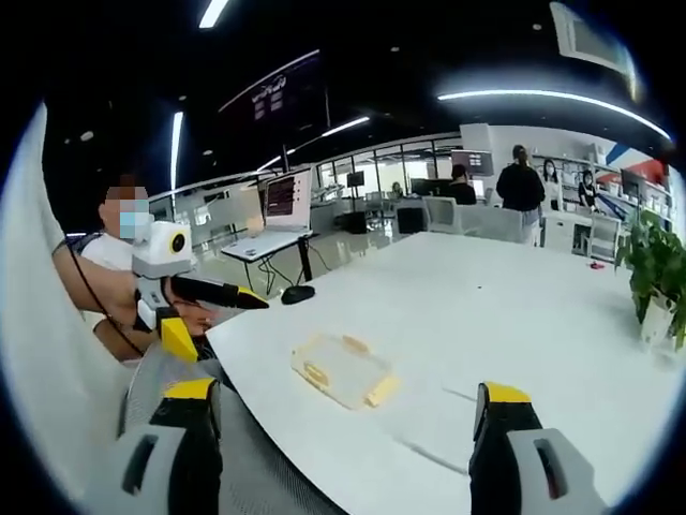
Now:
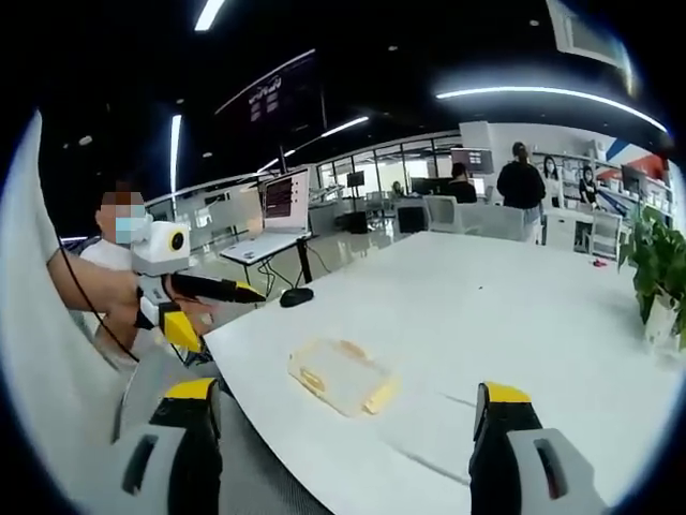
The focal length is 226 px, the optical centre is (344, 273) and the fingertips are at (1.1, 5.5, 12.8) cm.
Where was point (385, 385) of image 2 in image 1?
[387, 379]
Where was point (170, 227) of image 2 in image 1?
[171, 229]
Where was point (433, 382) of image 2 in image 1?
[433, 377]
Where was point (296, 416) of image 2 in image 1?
[299, 410]
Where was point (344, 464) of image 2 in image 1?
[347, 456]
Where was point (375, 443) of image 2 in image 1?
[378, 435]
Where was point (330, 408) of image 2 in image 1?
[333, 401]
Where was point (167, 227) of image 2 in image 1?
[168, 229]
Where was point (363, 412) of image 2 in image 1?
[366, 405]
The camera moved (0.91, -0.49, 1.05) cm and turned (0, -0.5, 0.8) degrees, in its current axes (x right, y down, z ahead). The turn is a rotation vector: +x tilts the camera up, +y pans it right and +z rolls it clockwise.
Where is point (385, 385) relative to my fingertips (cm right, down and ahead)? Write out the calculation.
Match in image 1: (387, 379)
Lens distortion: small
Corrected for the turn = (387, 379) rotated by (0, 0.5, -0.8) degrees = (391, 379)
Parallax in x = 391 − 385 = 6 px, too small to triangulate
Estimated depth ≈ 31.3 cm
Right of the camera ≈ 6.3 cm
Down from the camera ≈ 17.3 cm
Offset = (right, down, depth) − fingertips = (6.3, 17.3, 31.3) − (1.1, 5.5, 12.8) = (5.2, 11.8, 18.5) cm
If I closed now, would that point be between the fingertips? no
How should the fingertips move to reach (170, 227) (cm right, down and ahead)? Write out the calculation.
Match in image 1: (171, 229)
Lens distortion: too large to triangulate
Estimated depth ≈ 21.2 cm
Right of the camera ≈ -21.1 cm
Down from the camera ≈ -5.5 cm
Offset = (right, down, depth) − fingertips = (-21.1, -5.5, 21.2) − (1.1, 5.5, 12.8) = (-22.2, -11.0, 8.4) cm
If I closed now, would that point be between the fingertips? no
